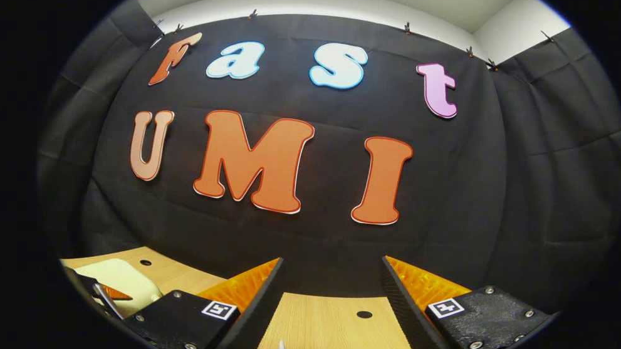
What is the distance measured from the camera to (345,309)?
1.710ft

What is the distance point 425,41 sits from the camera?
0.58 meters

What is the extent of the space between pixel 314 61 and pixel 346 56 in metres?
0.12

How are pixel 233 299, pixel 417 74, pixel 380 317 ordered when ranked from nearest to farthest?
pixel 233 299
pixel 380 317
pixel 417 74

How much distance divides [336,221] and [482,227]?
566 mm

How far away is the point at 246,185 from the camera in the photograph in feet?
1.79

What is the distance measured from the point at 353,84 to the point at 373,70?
0.10m

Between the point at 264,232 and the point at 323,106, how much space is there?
452 mm

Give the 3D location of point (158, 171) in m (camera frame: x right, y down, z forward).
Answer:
(-0.537, -0.008, 0.557)

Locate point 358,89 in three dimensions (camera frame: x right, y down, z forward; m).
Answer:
(0.143, -0.302, 0.561)

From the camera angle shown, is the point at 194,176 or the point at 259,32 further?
the point at 259,32

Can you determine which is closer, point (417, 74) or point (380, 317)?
point (380, 317)

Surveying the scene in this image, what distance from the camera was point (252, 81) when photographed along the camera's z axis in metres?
0.58

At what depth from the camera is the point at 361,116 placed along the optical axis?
0.55 m

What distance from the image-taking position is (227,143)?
21.58 inches

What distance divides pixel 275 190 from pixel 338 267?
33.6cm

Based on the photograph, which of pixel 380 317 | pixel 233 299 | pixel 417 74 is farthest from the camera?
pixel 417 74

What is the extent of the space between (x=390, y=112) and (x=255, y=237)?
59.5 centimetres

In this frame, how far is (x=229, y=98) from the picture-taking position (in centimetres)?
56.9

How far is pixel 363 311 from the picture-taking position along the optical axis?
1.648ft

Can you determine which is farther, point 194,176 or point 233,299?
point 194,176

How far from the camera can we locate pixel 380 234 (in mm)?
554

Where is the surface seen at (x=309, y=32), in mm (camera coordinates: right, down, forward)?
(-21, -638, 607)
